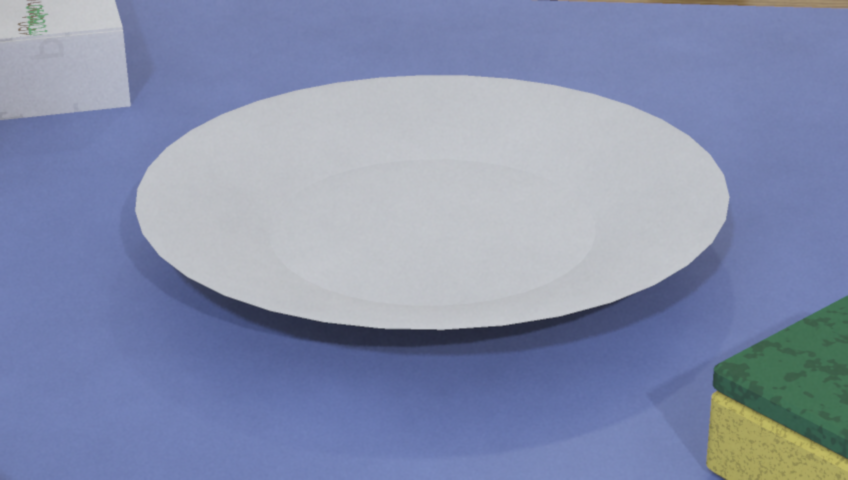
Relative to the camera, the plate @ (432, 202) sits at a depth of 0.471 meters.
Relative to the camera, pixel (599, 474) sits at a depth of 0.356 meters.
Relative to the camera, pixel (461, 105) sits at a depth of 0.512 meters.
